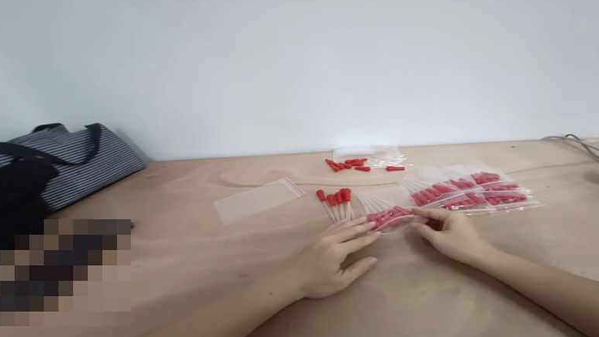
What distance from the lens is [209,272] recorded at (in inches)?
15.07

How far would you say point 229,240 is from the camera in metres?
0.429

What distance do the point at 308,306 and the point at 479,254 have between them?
0.204m

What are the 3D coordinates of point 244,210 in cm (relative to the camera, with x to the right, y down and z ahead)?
(-9.1, 9.9, 49.5)

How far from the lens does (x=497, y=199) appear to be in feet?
1.201

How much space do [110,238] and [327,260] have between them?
40.0 centimetres

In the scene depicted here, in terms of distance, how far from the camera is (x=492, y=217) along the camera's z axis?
337mm

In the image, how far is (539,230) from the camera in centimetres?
29.5

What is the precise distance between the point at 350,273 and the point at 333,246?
0.044 m

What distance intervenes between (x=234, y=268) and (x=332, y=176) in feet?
0.937

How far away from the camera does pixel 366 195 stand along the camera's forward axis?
45.7 cm

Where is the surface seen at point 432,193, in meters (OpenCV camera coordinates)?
(0.240, 0.061, 0.402)

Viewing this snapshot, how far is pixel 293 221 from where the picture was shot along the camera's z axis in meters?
0.432

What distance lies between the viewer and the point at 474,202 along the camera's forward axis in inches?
14.41

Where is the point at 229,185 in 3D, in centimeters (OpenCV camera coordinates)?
(-14.2, 4.5, 59.8)

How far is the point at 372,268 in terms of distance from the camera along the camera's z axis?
0.313m
